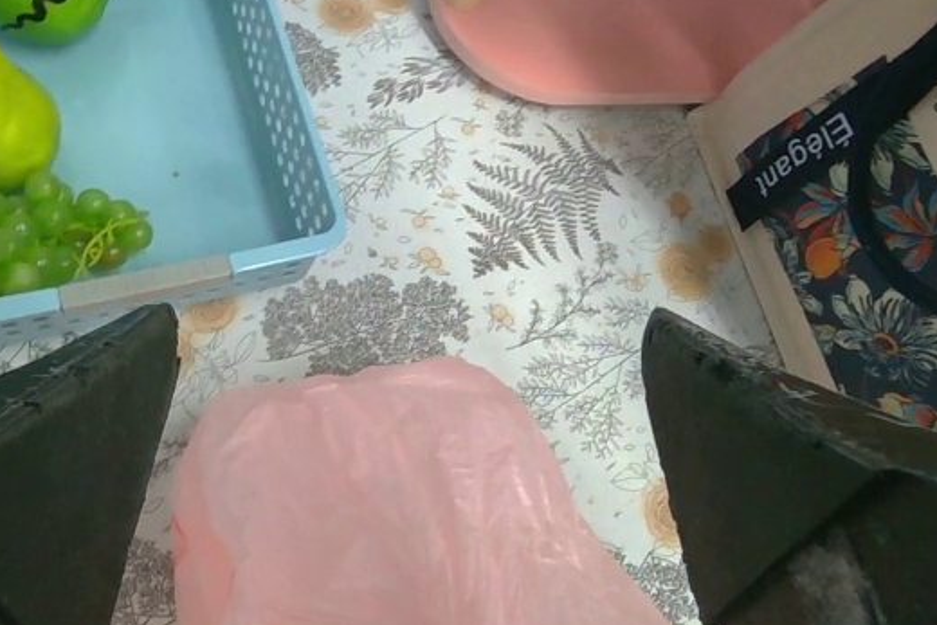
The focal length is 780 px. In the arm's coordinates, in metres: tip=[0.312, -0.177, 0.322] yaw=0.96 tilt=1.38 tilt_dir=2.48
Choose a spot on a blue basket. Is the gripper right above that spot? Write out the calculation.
Blue basket: at (190, 135)
Where the gripper would land: (295, 469)
Gap right in the picture ~ -0.064 m
Gap up in the picture ~ 0.234 m
Picture right, in the arm's axes = (cos(yaw), sin(yaw)) = (cos(0.96), sin(0.96)) = (0.574, 0.819)
Picture up, in the arm's axes = (-sin(yaw), cos(yaw)) = (-0.819, 0.574)
Move = gap right * picture right + gap up * picture up = -0.064 * (0.574, 0.819) + 0.234 * (-0.819, 0.574) = (-0.228, 0.082) m
New position = tip + move = (0.312, -0.177) + (-0.228, 0.082) = (0.084, -0.095) m
Length of the move = sqrt((-0.228)**2 + 0.082**2) = 0.242 m
Lined up (within 0.02 m)? 0.242 >= 0.02, so no
